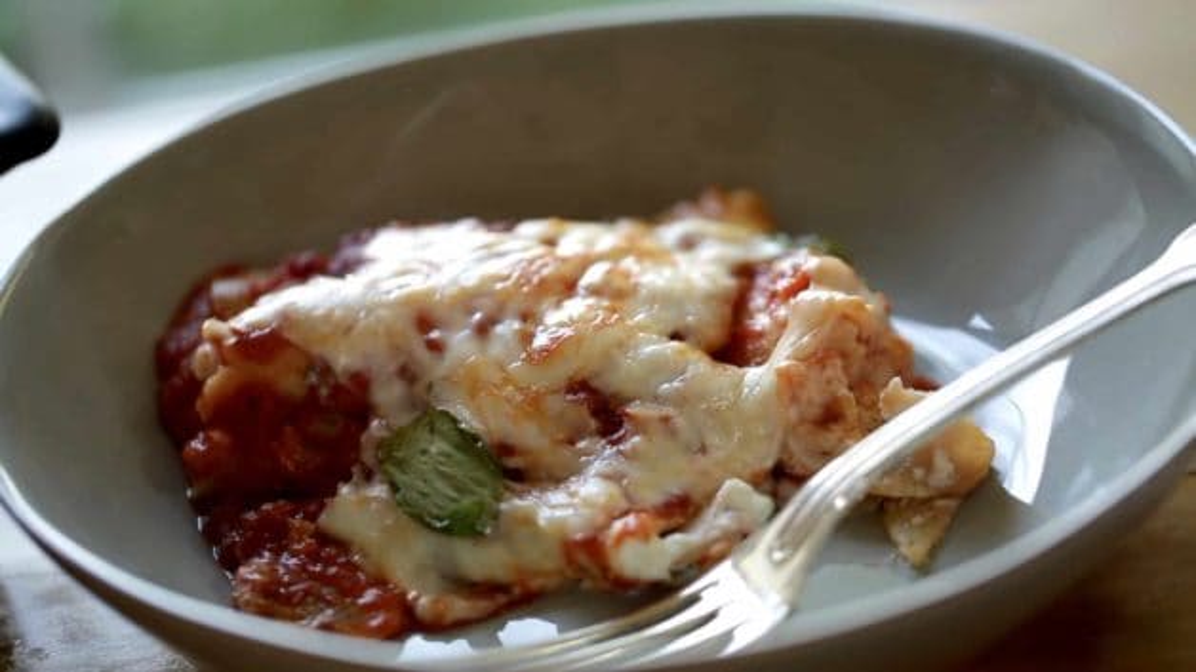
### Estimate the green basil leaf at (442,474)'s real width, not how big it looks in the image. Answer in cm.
1.7 cm.

